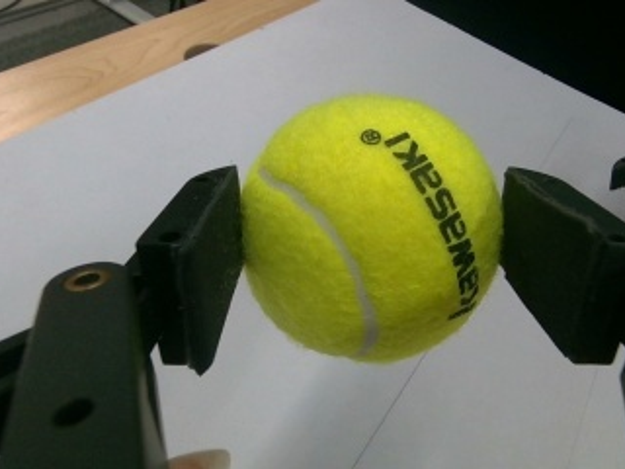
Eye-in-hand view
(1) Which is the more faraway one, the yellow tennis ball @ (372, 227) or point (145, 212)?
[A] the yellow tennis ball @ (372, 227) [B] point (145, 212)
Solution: [B]
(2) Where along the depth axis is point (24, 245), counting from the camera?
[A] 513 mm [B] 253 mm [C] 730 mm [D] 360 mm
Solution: [B]
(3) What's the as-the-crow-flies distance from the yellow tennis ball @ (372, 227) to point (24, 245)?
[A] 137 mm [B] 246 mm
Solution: [B]
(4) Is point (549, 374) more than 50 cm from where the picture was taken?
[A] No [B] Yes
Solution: [A]
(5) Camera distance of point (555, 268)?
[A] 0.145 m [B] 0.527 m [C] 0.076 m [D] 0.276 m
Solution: [C]
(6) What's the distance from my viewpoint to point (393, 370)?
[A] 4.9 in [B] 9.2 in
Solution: [B]
